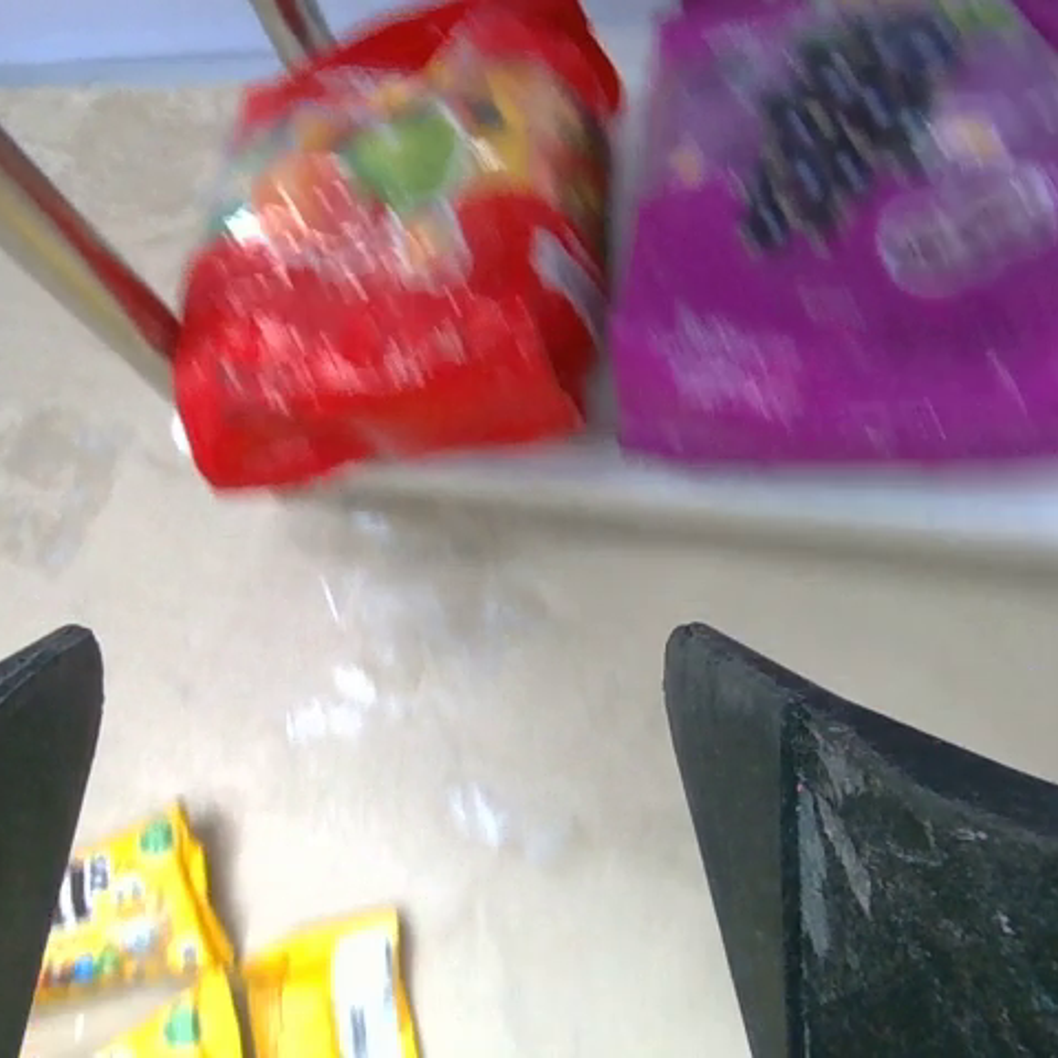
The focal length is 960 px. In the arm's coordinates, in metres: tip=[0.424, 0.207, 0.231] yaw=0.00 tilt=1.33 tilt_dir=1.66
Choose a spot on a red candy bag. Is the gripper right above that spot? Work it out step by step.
Red candy bag: at (397, 263)
Going straight down, the gripper lands at: (596, 824)
Offset right in the image ≈ -0.025 m
Offset up in the image ≈ 0.145 m
Image right, in the arm's axes = (cos(yaw), sin(yaw)) = (cos(0.00), sin(0.00)) = (1.000, 0.000)
Image up, in the arm's axes = (-sin(yaw), cos(yaw)) = (0.000, 1.000)
Move = offset right · image right + offset up · image up = -0.025 · (1.000, 0.000) + 0.145 · (0.000, 1.000) = (-0.025, 0.145) m
Target = tip + move = (0.424, 0.207) + (-0.025, 0.145) = (0.399, 0.352) m
Length of the move = √((-0.025)² + 0.145²) = 0.147 m
Lined up (within 0.02 m)? 0.147 ≥ 0.02, so no
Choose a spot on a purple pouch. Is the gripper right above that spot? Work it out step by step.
Purple pouch: at (884, 263)
Going straight down, the gripper lands at: (596, 824)
Offset right in the image ≈ 0.106 m
Offset up in the image ≈ 0.126 m
Image right, in the arm's axes = (cos(yaw), sin(yaw)) = (cos(0.00), sin(0.00)) = (1.000, 0.000)
Image up, in the arm's axes = (-sin(yaw), cos(yaw)) = (0.000, 1.000)
Move = offset right · image right + offset up · image up = 0.106 · (1.000, 0.000) + 0.126 · (0.000, 1.000) = (0.106, 0.126) m
Target = tip + move = (0.424, 0.207) + (0.106, 0.126) = (0.530, 0.333) m
Length of the move = √(0.106² + 0.126²) = 0.165 m
Lined up (within 0.02 m)? 0.165 ≥ 0.02, so no
